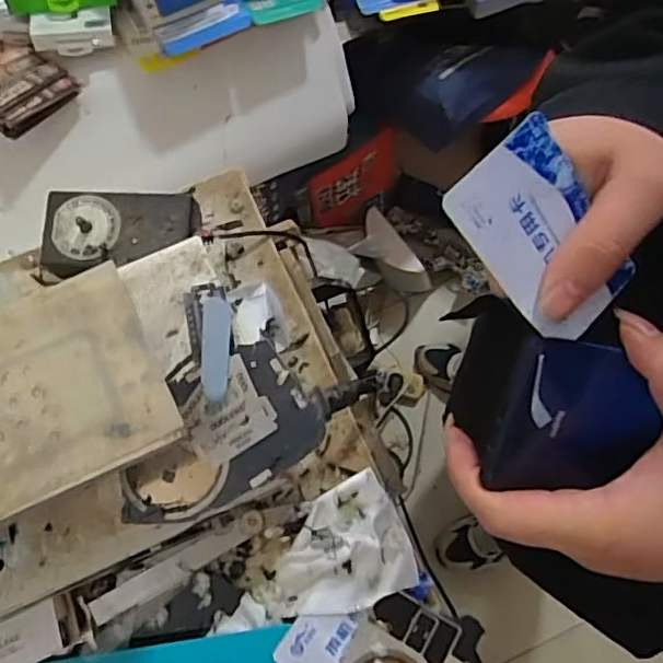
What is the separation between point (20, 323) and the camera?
267mm

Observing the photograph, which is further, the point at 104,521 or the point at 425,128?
the point at 425,128

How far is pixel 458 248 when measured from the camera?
59.95 inches

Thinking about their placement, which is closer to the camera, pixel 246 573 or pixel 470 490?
pixel 470 490

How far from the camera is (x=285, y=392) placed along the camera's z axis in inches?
12.36

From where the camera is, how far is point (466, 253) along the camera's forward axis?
1547 mm

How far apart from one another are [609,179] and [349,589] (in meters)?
0.26

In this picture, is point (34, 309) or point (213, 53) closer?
point (34, 309)

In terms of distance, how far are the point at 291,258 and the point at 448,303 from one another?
109.4cm

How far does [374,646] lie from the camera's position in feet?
1.17

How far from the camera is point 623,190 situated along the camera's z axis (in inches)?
9.71

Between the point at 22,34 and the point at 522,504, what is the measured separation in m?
0.94

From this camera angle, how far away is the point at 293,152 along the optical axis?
102.3 cm

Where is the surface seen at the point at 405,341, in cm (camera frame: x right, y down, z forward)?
(17.6, 2.5, 150.0)

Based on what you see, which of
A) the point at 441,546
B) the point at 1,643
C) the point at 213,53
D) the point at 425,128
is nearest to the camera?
the point at 1,643

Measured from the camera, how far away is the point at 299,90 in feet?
3.20

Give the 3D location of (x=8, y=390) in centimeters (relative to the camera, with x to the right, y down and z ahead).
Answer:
(-13.4, 2.4, 26.1)

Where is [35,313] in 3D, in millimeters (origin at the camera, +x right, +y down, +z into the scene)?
(-126, -8, 268)

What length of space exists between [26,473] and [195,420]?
0.263 feet

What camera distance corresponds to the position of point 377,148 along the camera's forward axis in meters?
1.21

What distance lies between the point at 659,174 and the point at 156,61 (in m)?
0.79

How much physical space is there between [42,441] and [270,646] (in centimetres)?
17.9

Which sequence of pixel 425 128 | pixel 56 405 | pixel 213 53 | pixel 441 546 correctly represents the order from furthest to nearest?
pixel 441 546 → pixel 425 128 → pixel 213 53 → pixel 56 405
